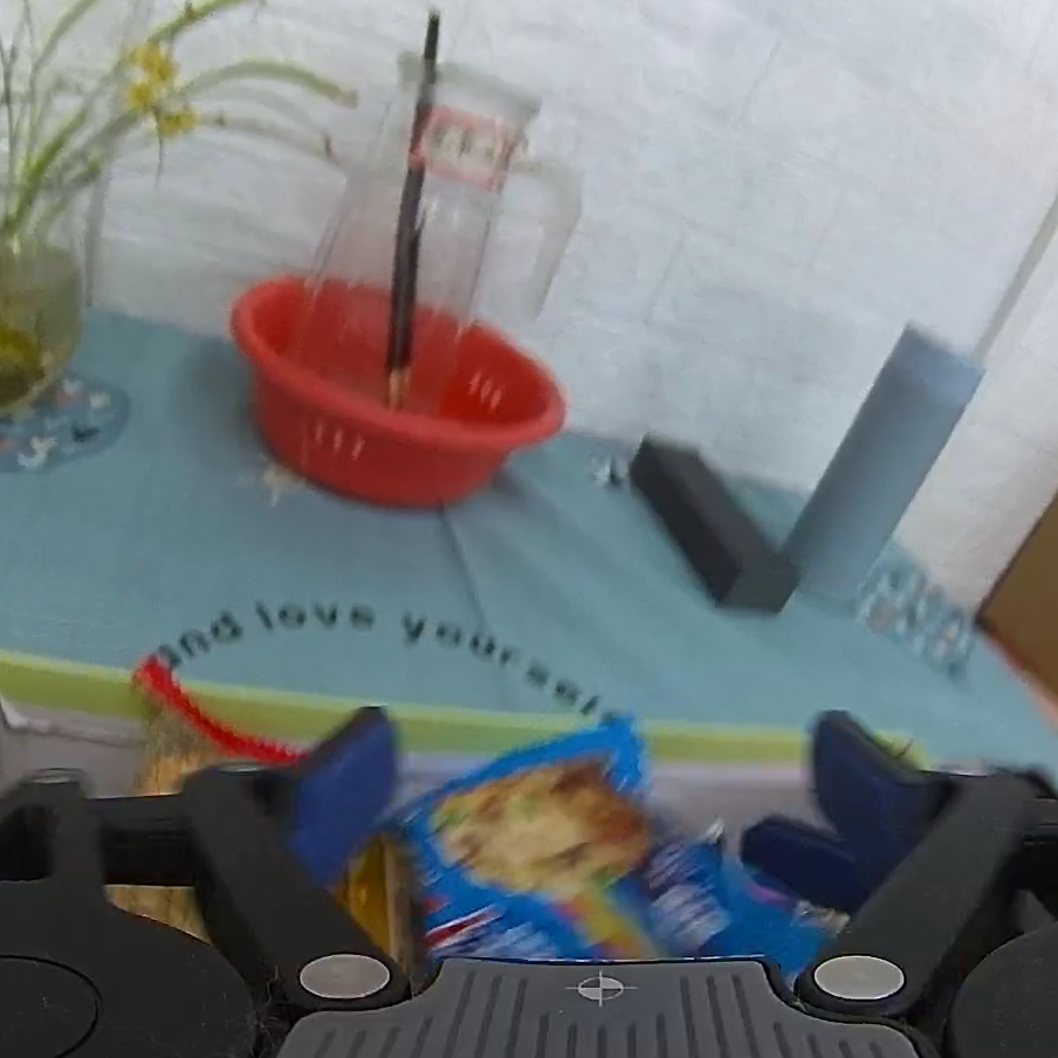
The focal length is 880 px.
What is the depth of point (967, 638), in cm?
61.4
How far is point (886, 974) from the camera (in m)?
0.061
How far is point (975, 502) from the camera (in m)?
0.801
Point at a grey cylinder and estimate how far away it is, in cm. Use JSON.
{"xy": [915, 405], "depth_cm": 50.4}
